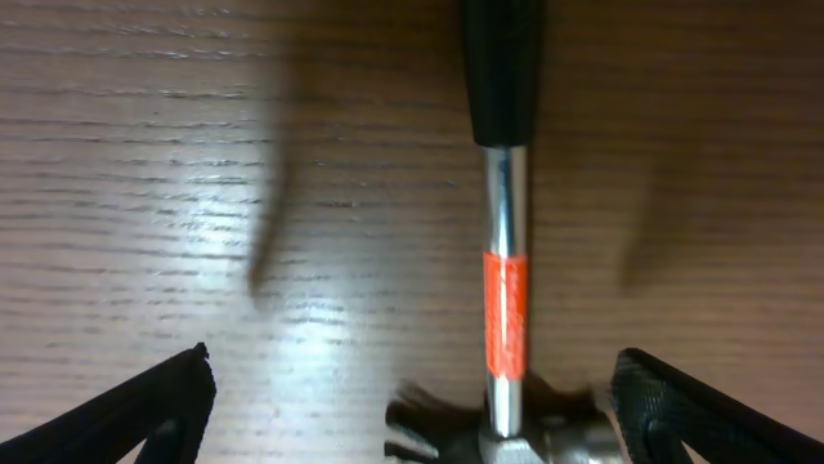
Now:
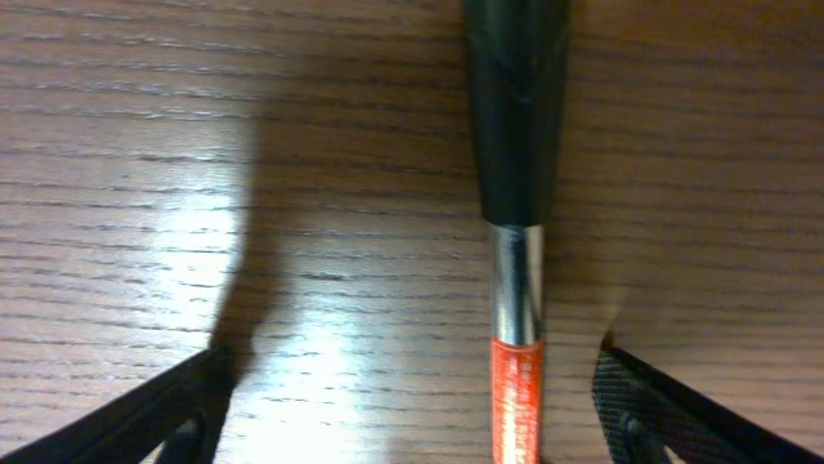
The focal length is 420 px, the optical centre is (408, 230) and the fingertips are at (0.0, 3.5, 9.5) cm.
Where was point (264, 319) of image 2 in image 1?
[282, 245]
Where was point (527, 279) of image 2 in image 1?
[513, 194]
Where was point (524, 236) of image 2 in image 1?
[510, 155]
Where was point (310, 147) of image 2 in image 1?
[323, 84]
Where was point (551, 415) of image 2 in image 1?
[538, 331]
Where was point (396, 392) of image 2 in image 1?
[399, 314]
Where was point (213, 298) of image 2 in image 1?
[236, 225]
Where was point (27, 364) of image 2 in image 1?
[71, 291]
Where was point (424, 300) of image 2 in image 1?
[425, 225]
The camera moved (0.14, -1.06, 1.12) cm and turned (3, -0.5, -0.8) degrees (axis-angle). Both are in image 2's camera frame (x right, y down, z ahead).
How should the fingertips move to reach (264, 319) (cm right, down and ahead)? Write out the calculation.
Match in image 1: (282, 245)
Lens distortion: small
Corrected for the turn = (282, 245) rotated by (-3, 0.5, 0.8) degrees = (285, 265)
Shift in y = 265 - 319 = -54 px
Pixels from centre = 265 - 230 = 35 px
Depth = (focal length · move down - pixels from centre · move ahead) / shift = (420 · (-1.06) - 35 · 1.12) / (-54) = (-445.2 - 39.2) / (-54) = -484.4 / (-54) = 9.0 cm
Right of the camera = (x - centre x) · depth / focal length = (264 - 408) · 9.0 / 420 = -3.1 cm
Down from the camera = (y - centre y) · depth / focal length = (319 - 230) · 9.0 / 420 = 1.9 cm
From the fingertips = (right, down, depth) - fingertips = (-3.1, 1.9, 9.0) - (0.0, 3.5, 9.5) = (-3.1, -1.6, -0.5) cm
If I closed now, would that point be between the fingertips? maybe
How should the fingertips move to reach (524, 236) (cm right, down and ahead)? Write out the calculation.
Match in image 1: (510, 155)
Lens distortion: small
Corrected for the turn = (510, 155) rotated by (-3, 0.5, 0.8) degrees = (514, 179)
Shift in y = 179 - 236 = -57 px
Pixels from centre = 179 - 230 = -51 px
Depth = (focal length · move down - pixels from centre · move ahead) / shift = (420 · (-1.06) - (-51) · 1.12) / (-57) = (-445.2 - (-57.12)) / (-57) = -388.08 / (-57) = 6.8 cm
Right of the camera = (x - centre x) · depth / focal length = (524 - 408) · 6.8 / 420 = 1.9 cm
Down from the camera = (y - centre y) · depth / focal length = (236 - 230) · 6.8 / 420 = 0.1 cm
From the fingertips = (right, down, depth) - fingertips = (1.9, 0.1, 6.8) - (0.0, 3.5, 9.5) = (1.9, -3.4, -2.7) cm
If I closed now, would that point be between the fingertips? no
